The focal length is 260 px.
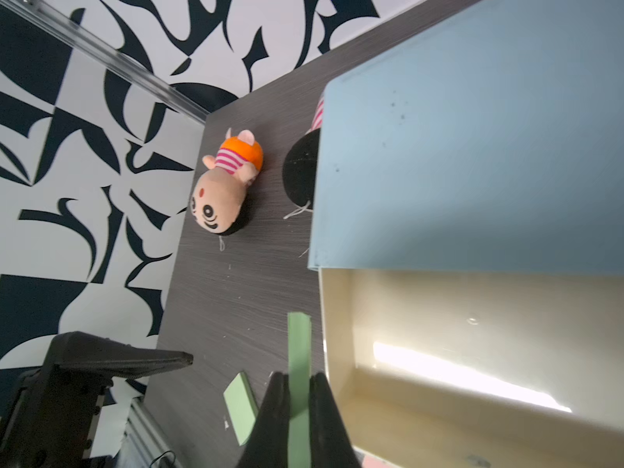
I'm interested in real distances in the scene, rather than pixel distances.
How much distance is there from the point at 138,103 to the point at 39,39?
19.1 centimetres

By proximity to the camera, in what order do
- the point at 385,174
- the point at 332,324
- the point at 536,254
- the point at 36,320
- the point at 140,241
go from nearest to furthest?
the point at 536,254, the point at 385,174, the point at 332,324, the point at 36,320, the point at 140,241

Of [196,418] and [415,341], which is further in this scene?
[196,418]

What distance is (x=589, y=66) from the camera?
0.343ft

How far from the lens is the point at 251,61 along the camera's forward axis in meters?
0.566

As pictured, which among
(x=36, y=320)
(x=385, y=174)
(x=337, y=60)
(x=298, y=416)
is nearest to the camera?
(x=298, y=416)

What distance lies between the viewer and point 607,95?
9.9 centimetres

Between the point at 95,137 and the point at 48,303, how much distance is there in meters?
0.357

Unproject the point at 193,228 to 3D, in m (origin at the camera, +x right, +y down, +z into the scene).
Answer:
(-0.306, -0.013, 0.668)

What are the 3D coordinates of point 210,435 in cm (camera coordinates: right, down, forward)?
(-17.7, 32.8, 45.0)

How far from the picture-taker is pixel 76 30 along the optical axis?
1.828ft

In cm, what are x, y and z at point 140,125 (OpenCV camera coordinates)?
(-44.3, -26.1, 66.6)

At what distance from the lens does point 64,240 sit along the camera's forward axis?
55.8cm

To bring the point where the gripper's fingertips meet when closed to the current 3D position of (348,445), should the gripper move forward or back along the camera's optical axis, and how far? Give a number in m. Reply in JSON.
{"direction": "back", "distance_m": 0.033}

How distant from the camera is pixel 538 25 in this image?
0.118m

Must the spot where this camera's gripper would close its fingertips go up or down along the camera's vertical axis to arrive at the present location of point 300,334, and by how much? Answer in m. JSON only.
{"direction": "up", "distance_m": 0.020}

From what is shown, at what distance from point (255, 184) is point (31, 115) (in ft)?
1.571

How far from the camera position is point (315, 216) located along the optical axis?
0.181m

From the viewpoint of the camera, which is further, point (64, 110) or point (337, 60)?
point (64, 110)

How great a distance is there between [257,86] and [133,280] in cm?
54.8

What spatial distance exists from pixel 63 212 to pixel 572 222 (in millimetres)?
787

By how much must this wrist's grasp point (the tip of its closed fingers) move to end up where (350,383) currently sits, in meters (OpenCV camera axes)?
(0.030, 0.051, 0.097)

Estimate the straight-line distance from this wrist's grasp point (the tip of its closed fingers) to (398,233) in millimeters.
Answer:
82

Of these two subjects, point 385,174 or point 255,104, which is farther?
point 255,104

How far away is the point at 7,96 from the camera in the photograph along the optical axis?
499 mm

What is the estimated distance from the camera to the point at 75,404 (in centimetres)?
16.5

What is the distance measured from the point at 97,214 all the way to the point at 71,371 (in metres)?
0.571
